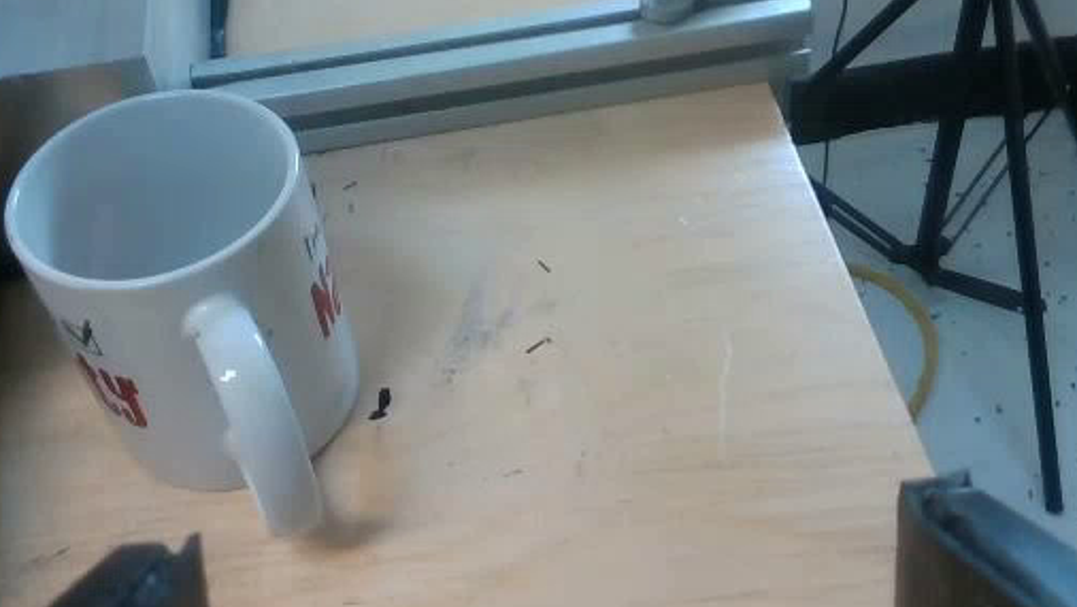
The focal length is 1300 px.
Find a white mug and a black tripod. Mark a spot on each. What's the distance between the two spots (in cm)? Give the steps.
White mug: at (175, 292), depth ≈ 33.6 cm
Black tripod: at (1001, 20), depth ≈ 113.5 cm
Offset across the image ≈ 56.6 cm
Depth offset = 113.5 - 33.6 = 79.9 cm
Total distance = √(offset across the image² + depth offset²) = √(56.6² + 79.9²) = 97.9 cm
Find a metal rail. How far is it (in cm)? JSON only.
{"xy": [520, 56], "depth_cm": 49.0}
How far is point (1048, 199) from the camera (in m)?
1.488
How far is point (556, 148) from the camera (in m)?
0.503
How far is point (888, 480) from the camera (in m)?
0.385
